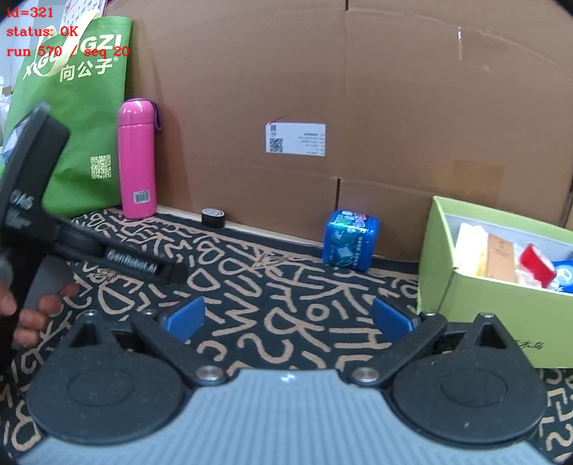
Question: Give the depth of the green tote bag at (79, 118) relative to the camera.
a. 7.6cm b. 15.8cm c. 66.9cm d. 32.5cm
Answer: d.

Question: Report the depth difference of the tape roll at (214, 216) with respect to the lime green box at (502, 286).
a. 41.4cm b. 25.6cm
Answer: b.

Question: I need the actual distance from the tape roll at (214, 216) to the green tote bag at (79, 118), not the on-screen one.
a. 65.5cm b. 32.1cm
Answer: b.

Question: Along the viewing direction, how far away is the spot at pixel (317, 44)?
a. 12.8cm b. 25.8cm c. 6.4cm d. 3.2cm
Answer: b.

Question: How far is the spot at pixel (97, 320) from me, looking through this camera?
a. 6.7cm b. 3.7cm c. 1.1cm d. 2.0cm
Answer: a.

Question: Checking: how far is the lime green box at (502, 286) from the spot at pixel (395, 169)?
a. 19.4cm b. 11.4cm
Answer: a.

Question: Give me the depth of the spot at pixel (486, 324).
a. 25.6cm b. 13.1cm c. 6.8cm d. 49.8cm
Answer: c.

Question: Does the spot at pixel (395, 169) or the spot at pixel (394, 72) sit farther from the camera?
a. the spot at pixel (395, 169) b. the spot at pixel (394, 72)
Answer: a.

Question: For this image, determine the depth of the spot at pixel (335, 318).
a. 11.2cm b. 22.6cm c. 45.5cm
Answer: b.

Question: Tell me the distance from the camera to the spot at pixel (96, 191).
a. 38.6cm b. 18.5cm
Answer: a.

